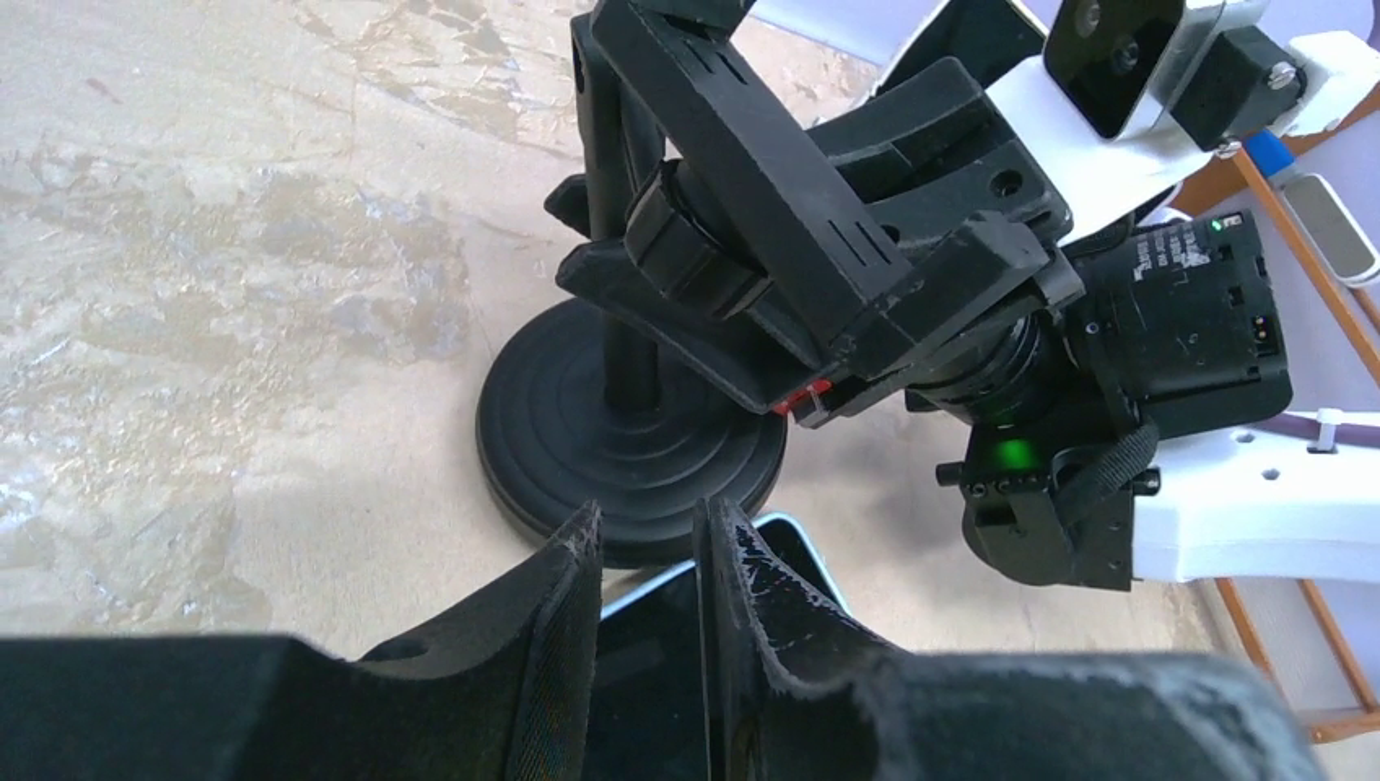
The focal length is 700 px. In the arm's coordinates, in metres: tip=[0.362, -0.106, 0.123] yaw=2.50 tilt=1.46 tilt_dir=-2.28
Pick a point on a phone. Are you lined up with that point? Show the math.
Phone: at (645, 744)
Where the gripper would land if lowered vertically: (663, 515)
Gap right in the picture ~ 0.054 m (as if seen from straight overhead; perspective puts the point's pixel left of the landing spot)
Gap up in the picture ~ -0.026 m
Picture right, in the arm's axes = (cos(yaw), sin(yaw)) = (cos(2.50), sin(2.50)) = (-0.801, 0.598)
Picture up, in the arm's axes = (-sin(yaw), cos(yaw)) = (-0.598, -0.801)
Move = gap right * picture right + gap up * picture up = 0.054 * (-0.801, 0.598) + (-0.026) * (-0.598, -0.801) = (-0.028, 0.053) m
New position = tip + move = (0.362, -0.106) + (-0.028, 0.053) = (0.334, -0.053) m
Distance to move = sqrt((-0.028)**2 + 0.053**2) = 0.060 m
Lined up (within 0.02 m)? 0.060 >= 0.02, so no
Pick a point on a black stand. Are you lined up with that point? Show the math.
Black stand: at (611, 430)
Where the gripper would land if lowered vertically: (663, 515)
Gap right in the picture ~ 0.022 m (as if seen from straight overhead; perspective puts the point's pixel left of the landing spot)
Gap up in the picture ~ 0.071 m
Picture right, in the arm's axes = (cos(yaw), sin(yaw)) = (cos(2.50), sin(2.50)) = (-0.801, 0.598)
Picture up, in the arm's axes = (-sin(yaw), cos(yaw)) = (-0.598, -0.801)
Move = gap right * picture right + gap up * picture up = 0.022 * (-0.801, 0.598) + 0.071 * (-0.598, -0.801) = (-0.060, -0.044) m
New position = tip + move = (0.362, -0.106) + (-0.060, -0.044) = (0.302, -0.150) m
Distance to move = sqrt((-0.060)**2 + (-0.044)**2) = 0.074 m
Lined up (within 0.02 m)? 0.074 >= 0.02, so no
